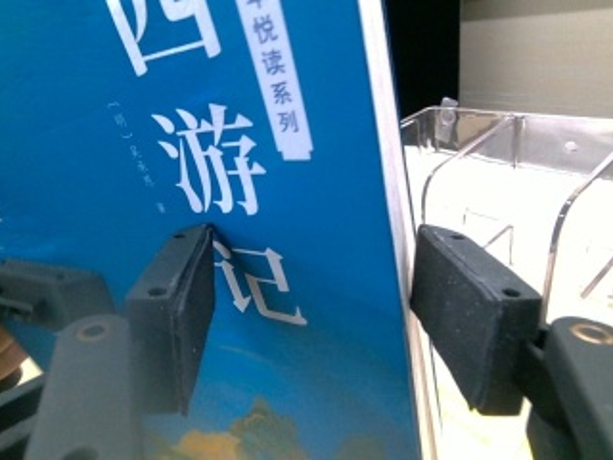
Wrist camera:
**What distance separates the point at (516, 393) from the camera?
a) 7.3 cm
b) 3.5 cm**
a

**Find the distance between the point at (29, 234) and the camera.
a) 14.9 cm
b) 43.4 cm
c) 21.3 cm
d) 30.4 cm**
a

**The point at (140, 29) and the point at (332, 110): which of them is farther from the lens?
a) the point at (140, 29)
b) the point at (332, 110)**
a

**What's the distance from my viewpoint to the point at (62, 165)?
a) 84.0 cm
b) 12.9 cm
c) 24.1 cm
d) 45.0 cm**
b

